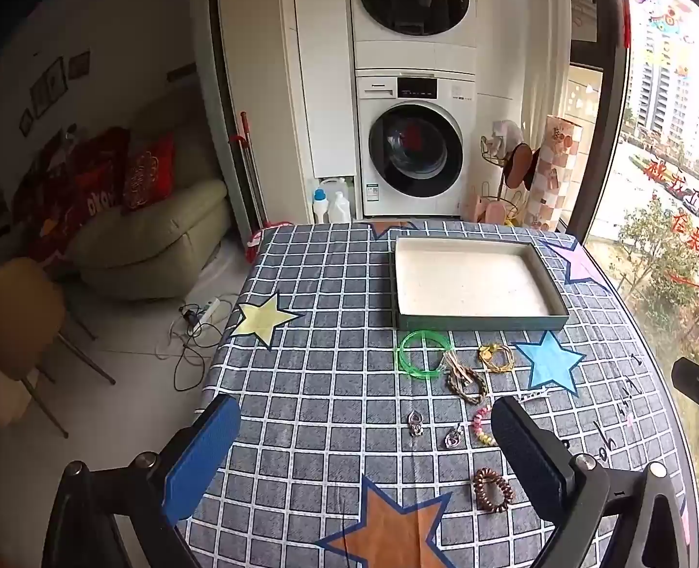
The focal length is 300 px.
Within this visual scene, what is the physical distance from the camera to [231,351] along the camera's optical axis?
0.44m

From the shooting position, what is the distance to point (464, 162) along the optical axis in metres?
1.45

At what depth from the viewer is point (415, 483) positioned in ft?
0.90

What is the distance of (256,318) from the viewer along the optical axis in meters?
0.49

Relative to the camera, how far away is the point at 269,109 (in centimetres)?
106.6

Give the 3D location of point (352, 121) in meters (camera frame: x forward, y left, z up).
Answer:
(1.382, -0.008, 0.838)

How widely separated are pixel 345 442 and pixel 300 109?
1378 mm

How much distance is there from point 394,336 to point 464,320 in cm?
10.7

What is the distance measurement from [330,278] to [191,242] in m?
0.86

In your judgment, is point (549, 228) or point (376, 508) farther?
point (549, 228)

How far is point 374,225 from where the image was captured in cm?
67.2

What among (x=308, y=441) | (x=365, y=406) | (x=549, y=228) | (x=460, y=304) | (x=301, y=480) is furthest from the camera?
(x=549, y=228)

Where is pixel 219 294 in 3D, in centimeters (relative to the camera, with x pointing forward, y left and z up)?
(138.4, 64.2, -4.4)

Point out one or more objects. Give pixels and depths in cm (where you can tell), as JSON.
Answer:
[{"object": "chair", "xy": [16, 318]}, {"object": "green bangle", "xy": [424, 353]}, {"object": "shallow grey tray", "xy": [477, 324], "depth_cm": 41.9}, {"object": "brown coil bracelet", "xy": [492, 490]}, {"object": "yellow cord bracelet", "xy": [496, 357]}, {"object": "braided brown bracelet", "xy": [468, 381]}]

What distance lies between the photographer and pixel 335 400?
1.208 ft

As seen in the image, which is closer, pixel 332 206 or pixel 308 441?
pixel 308 441

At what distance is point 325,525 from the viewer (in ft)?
0.81

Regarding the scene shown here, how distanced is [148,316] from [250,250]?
0.66 metres
